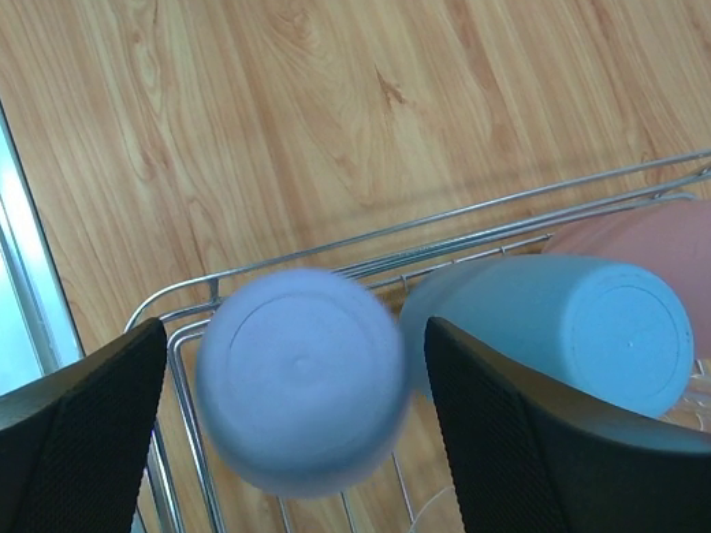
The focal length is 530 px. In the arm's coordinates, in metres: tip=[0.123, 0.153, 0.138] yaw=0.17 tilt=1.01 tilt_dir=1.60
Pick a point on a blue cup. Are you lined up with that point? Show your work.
Blue cup: pixel (596, 324)
Where the gripper would land if lowered vertically: (296, 333)
Error right in the image ≈ 0.096 m
Error up in the image ≈ 0.003 m
Image right, in the arm's axes = (cos(yaw), sin(yaw)) = (cos(0.17), sin(0.17)) = (0.986, 0.169)
Image up, in the arm's axes = (-sin(yaw), cos(yaw)) = (-0.169, 0.986)
Move = error right × image right + error up × image up = 0.096 × (0.986, 0.169) + 0.003 × (-0.169, 0.986) = (0.094, 0.019) m
Target = tip + move = (0.123, 0.153) + (0.094, 0.019) = (0.217, 0.172) m
Length of the move = √(0.094² + 0.019²) = 0.096 m
Lined up (within 0.02 m)? 0.096 ≥ 0.02, so no
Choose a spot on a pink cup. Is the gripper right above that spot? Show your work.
Pink cup: pixel (687, 242)
Where the gripper would land if lowered vertically: (296, 333)
Error right in the image ≈ 0.159 m
Error up in the image ≈ 0.035 m
Image right, in the arm's axes = (cos(yaw), sin(yaw)) = (cos(0.17), sin(0.17)) = (0.986, 0.169)
Image up, in the arm's axes = (-sin(yaw), cos(yaw)) = (-0.169, 0.986)
Move = error right × image right + error up × image up = 0.159 × (0.986, 0.169) + 0.035 × (-0.169, 0.986) = (0.151, 0.061) m
Target = tip + move = (0.123, 0.153) + (0.151, 0.061) = (0.274, 0.214) m
Length of the move = √(0.151² + 0.061²) = 0.163 m
Lined up (within 0.02 m)? 0.163 ≥ 0.02, so no
